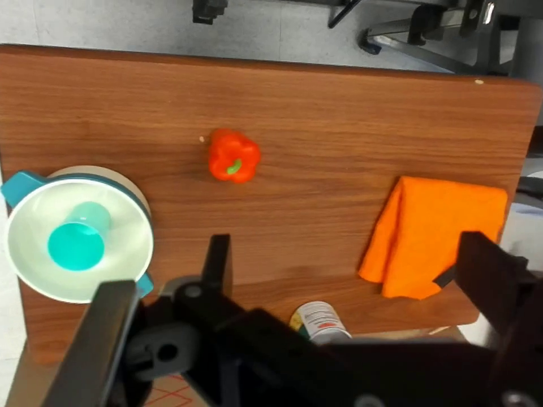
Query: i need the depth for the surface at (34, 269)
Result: 0.392 metres
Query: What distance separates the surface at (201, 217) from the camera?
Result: 0.453 metres
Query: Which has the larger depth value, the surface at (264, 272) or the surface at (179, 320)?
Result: the surface at (264, 272)
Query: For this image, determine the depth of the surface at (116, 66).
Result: 0.381 metres
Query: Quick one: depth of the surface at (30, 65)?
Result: 0.366 metres
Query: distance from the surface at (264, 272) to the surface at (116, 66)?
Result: 0.272 metres
